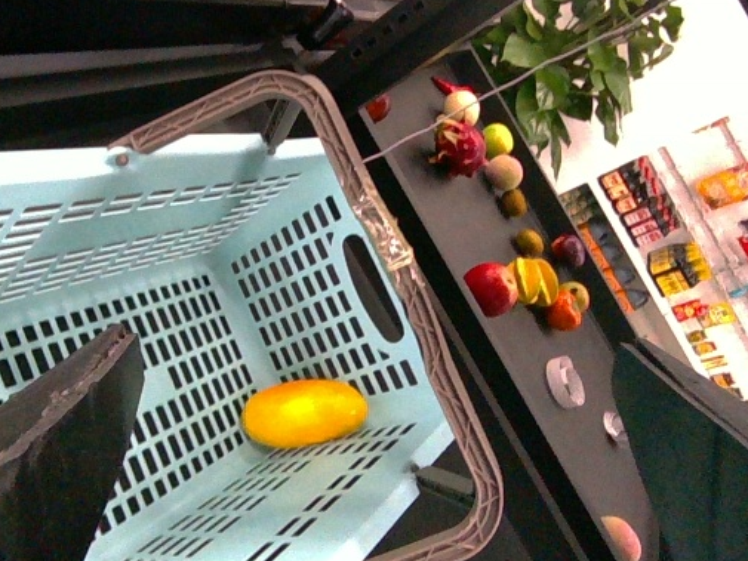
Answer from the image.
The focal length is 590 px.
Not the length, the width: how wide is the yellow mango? about 2.4 inches
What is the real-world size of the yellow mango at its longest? about 4.8 inches
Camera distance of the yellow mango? about 22.0 inches
